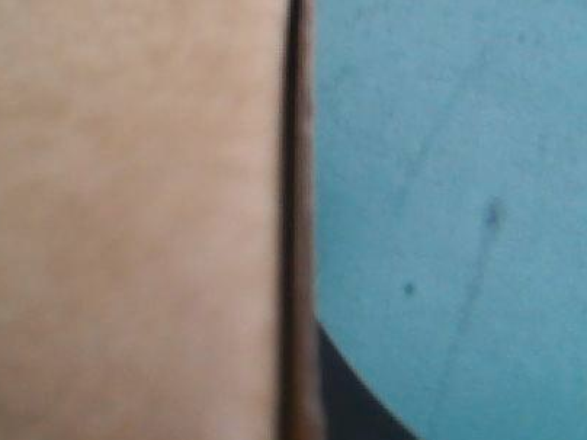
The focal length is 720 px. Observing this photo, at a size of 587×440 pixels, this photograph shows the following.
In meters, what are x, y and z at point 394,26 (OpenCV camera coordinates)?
(0.034, -0.064, 0.238)

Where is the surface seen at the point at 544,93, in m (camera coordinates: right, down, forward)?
(0.083, -0.043, 0.245)

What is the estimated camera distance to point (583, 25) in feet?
0.796

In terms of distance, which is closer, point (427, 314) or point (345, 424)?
point (345, 424)

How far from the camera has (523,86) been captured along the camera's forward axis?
0.800 feet

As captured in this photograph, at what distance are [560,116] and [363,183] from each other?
0.069 meters

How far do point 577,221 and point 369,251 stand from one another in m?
0.070

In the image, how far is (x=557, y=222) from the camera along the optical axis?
251 mm

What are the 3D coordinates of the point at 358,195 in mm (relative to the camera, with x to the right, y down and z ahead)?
(22, -8, 245)

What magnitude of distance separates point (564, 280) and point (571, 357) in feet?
0.086

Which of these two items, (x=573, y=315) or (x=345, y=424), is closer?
(x=345, y=424)

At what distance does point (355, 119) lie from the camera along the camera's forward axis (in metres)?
0.241

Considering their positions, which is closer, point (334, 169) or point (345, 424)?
point (345, 424)

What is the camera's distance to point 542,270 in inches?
9.96

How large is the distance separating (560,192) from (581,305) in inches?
1.54

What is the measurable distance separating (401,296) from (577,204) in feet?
0.218

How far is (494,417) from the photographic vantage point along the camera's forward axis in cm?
25.9

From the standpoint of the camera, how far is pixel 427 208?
0.247 metres

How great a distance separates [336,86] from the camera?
239 mm

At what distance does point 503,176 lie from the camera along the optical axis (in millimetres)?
248
